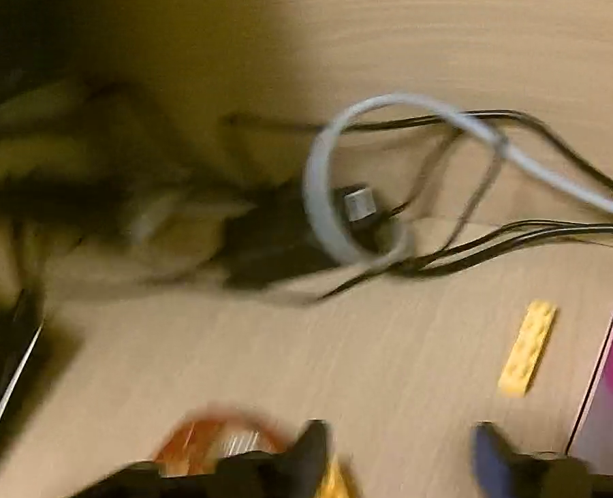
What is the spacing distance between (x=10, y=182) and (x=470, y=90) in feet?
1.02

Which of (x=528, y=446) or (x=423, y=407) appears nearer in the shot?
(x=528, y=446)

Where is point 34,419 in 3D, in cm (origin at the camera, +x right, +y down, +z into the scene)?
(-19.6, 10.9, 30.5)

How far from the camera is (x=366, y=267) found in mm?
317

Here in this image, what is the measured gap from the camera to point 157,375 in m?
0.31

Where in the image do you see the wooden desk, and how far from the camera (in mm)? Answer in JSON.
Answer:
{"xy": [461, 24], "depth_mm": 258}

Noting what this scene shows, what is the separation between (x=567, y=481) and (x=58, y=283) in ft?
1.42

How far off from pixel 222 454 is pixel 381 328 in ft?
0.38

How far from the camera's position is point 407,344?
0.28 metres

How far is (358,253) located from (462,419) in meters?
0.12

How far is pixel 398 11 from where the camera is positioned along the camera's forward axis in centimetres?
27.2

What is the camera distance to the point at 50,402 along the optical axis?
1.028 ft

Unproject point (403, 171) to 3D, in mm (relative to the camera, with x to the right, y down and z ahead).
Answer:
(65, -54, 341)

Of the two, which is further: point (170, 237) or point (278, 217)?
point (170, 237)

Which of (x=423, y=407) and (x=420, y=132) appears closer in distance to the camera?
(x=423, y=407)

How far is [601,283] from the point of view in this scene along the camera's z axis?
10.53 inches

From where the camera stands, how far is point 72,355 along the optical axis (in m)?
0.34

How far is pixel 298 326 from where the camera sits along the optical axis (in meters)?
0.30
